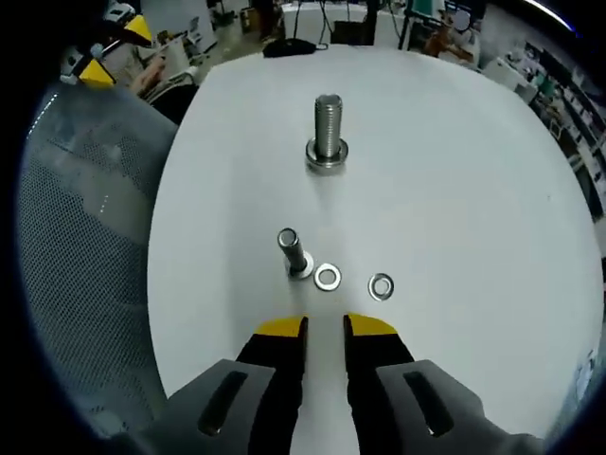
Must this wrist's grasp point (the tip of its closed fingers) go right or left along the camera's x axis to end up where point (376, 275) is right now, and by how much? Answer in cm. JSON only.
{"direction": "right", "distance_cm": 3.2}

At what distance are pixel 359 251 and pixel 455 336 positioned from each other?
0.113m

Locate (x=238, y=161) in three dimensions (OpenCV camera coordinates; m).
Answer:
(-0.080, -0.065, 0.182)

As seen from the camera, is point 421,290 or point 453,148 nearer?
point 421,290

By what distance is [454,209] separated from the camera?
0.161 m

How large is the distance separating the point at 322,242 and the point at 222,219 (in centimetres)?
8.7

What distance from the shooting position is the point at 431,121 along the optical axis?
0.697 ft

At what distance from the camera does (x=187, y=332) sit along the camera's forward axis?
11.9cm

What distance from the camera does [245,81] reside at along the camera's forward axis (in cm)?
25.6

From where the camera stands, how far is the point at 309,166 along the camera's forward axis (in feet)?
0.582

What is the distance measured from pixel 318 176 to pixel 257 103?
0.155m

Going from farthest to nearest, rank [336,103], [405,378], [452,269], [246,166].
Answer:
[246,166]
[452,269]
[336,103]
[405,378]

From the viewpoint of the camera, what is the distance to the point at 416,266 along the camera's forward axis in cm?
14.1

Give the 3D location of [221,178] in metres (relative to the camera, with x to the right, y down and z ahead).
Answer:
(-0.094, -0.047, 0.175)

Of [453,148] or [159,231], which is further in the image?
[453,148]

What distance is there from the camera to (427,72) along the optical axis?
0.295 meters

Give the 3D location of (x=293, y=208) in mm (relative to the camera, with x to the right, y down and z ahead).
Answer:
(-20, -15, 161)

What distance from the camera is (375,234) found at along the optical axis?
0.152 m

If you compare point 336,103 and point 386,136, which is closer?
point 336,103

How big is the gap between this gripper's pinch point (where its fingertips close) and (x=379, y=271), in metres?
0.043

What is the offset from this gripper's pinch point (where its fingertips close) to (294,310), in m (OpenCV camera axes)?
(-0.028, 0.003, 0.003)

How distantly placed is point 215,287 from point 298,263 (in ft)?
0.237

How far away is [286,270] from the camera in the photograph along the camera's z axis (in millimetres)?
142

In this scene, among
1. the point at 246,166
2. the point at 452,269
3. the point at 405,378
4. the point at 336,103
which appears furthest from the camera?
the point at 246,166

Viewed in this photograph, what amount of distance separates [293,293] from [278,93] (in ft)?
0.842

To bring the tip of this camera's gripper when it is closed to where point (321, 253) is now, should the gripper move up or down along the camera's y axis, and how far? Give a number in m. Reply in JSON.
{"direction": "up", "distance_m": 0.036}

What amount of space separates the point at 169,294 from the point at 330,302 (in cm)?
13.8
